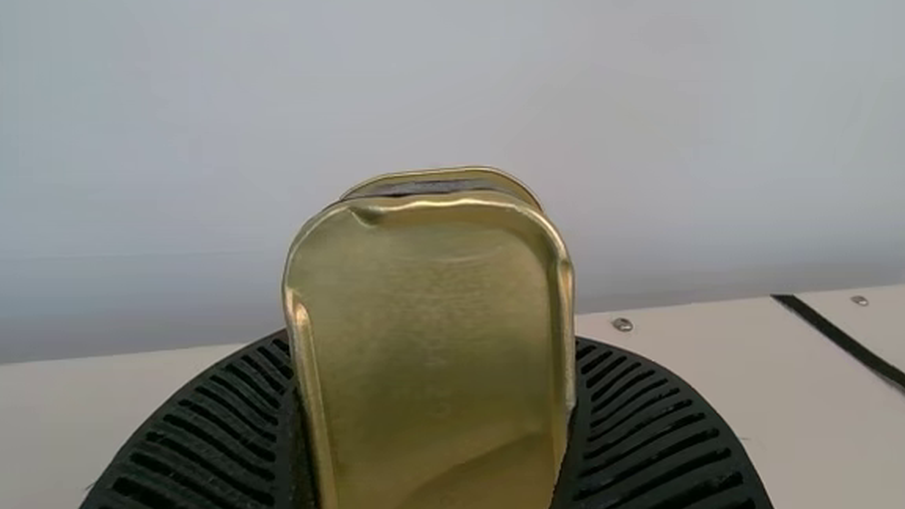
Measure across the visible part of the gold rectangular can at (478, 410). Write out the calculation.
True size ≈ 4.5 cm
Edge pixels: (309, 428), (572, 401)
Size in the image = √((572 - 309)² + (428 - 401)²) = 264 px
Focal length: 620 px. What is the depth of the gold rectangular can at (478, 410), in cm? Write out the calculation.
Depth = focal length × true size / size in the image = 620 × 4.5 / 264 = 10.6 cm
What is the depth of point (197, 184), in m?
0.328
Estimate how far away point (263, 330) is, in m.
0.391
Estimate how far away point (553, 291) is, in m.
0.101
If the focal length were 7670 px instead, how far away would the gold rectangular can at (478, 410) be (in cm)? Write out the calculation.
Depth = focal length × true size / size in the image = 7670 × 4.5 / 264 = 130.7 cm
